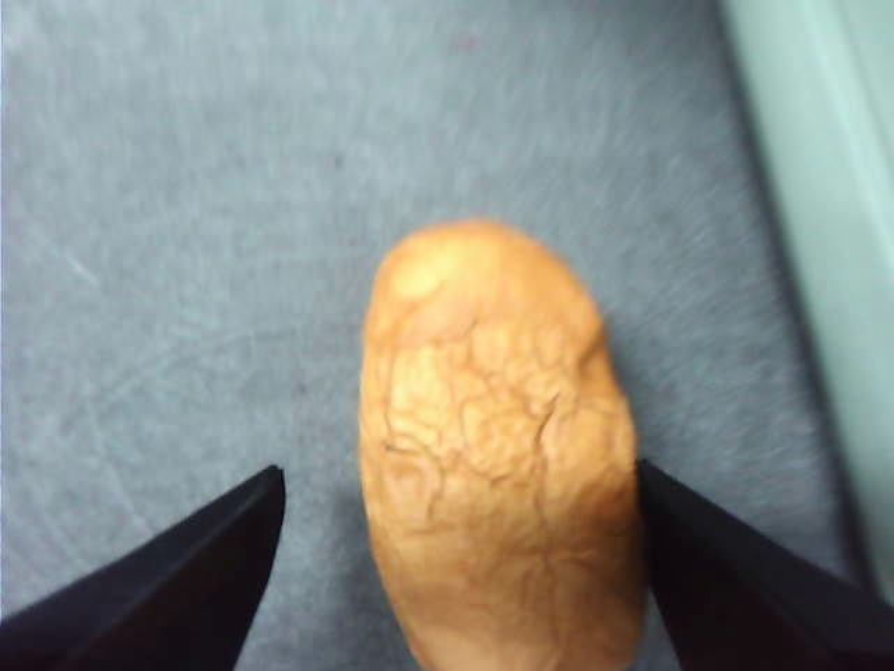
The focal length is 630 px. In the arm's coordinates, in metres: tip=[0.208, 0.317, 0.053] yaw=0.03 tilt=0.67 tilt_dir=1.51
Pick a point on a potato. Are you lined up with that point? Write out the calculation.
Potato: at (489, 449)
Going straight down, the gripper lands at: (463, 484)
Gap right in the image ≈ 0.002 m
Gap up in the image ≈ 0.005 m
Image right, in the arm's axes = (cos(yaw), sin(yaw)) = (cos(0.03), sin(0.03)) = (1.000, 0.030)
Image up, in the arm's axes = (-sin(yaw), cos(yaw)) = (-0.030, 1.000)
Move = gap right × image right + gap up × image up = 0.002 × (1.000, 0.030) + 0.005 × (-0.030, 1.000) = (0.002, 0.005) m
Goal = tip + move = (0.208, 0.317) + (0.002, 0.005) = (0.210, 0.322) m
Length of the move = √(0.002² + 0.005²) = 0.005 m
Lined up (within 0.02 m)? 0.005 < 0.02, so yes
